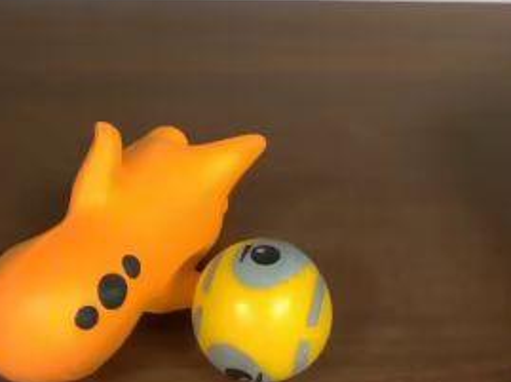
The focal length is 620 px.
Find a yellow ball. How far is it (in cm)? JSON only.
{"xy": [261, 308], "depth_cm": 23.4}
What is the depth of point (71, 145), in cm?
41.0
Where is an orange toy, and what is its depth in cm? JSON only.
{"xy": [103, 270], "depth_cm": 24.9}
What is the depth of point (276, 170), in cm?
38.7
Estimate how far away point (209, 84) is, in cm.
47.8
